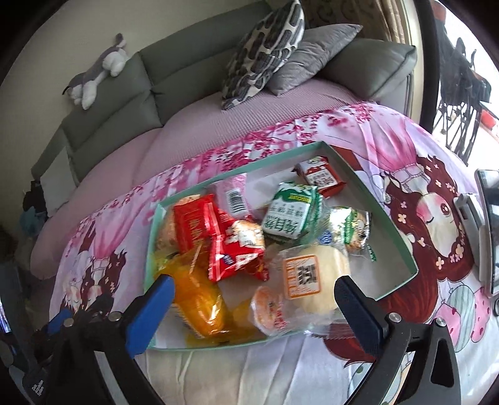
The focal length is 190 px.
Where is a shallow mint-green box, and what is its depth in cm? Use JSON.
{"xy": [394, 232], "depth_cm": 15.8}
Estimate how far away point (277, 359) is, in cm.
14.6
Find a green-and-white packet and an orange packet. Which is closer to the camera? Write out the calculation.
Green-and-white packet: pixel (288, 215), depth: about 18.4 cm
Orange packet: pixel (200, 296), depth: about 15.4 cm
Depths: 15.4 < 18.4
Answer: orange packet
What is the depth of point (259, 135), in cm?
38.3
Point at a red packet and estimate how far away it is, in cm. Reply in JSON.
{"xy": [232, 249], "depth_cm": 15.8}
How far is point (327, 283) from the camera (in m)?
0.12
